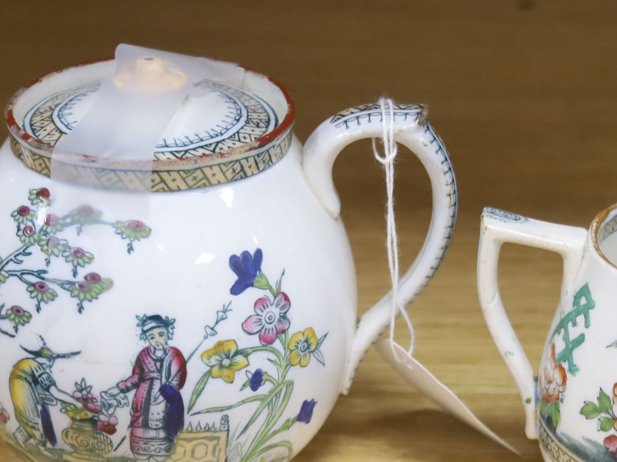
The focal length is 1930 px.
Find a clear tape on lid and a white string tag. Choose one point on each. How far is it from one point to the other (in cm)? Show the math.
Clear tape on lid: at (135, 117), depth ≈ 64.3 cm
White string tag: at (399, 308), depth ≈ 69.9 cm
Gap in the image plane ≈ 11.0 cm
Depth gap = 69.9 - 64.3 = 5.6 cm
Straight-line distance = √(gap in the image plane² + depth gap²) = √(11.0² + 5.6²) = 12.3 cm
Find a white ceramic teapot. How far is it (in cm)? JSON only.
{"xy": [146, 279], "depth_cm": 62.9}
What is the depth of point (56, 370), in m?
0.638
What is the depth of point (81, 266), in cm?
63.1
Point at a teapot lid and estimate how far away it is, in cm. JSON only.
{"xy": [181, 148], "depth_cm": 63.4}
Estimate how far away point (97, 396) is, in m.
0.638
